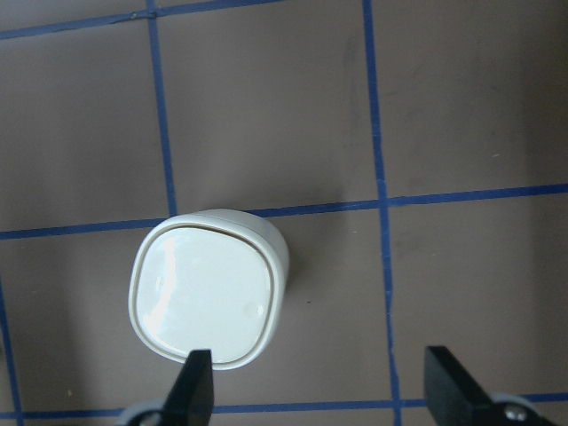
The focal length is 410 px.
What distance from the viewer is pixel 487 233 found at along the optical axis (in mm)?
455

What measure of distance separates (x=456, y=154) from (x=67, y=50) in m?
0.458

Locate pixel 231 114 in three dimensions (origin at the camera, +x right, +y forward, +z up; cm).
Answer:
(-6.6, 46.6, 10.8)

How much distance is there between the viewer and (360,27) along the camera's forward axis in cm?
44.5

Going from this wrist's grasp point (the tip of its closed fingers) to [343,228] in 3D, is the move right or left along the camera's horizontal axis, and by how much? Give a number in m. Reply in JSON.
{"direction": "right", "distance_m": 0.050}

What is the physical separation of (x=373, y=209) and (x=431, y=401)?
33.2 centimetres

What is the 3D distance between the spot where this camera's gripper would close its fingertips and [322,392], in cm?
36.8

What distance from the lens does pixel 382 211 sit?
1.518 ft

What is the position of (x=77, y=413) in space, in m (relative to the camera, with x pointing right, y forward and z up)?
(-0.271, 0.522, -0.260)

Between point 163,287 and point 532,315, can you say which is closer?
point 163,287

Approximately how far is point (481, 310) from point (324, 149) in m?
0.255

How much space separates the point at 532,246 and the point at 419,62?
23.7 cm

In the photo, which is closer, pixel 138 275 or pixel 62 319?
pixel 138 275

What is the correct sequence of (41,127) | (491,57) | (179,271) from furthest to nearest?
1. (41,127)
2. (491,57)
3. (179,271)

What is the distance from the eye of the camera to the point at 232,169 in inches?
18.59

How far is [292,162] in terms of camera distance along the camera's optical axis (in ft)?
1.528

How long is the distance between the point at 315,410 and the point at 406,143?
333 millimetres

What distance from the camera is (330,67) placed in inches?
17.77

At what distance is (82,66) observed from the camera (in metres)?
0.472

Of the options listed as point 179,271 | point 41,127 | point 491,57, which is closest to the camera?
point 179,271

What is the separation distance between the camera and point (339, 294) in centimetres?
47.7

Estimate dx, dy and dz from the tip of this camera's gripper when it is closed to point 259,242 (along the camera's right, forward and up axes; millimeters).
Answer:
(-36, 185, 33)

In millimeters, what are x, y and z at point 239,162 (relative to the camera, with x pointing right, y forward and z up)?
(-57, 471, 54)

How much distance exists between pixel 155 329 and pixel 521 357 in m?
0.402

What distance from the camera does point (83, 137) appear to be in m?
0.480

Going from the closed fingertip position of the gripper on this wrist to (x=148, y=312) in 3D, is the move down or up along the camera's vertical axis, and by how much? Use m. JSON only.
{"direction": "down", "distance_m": 0.028}
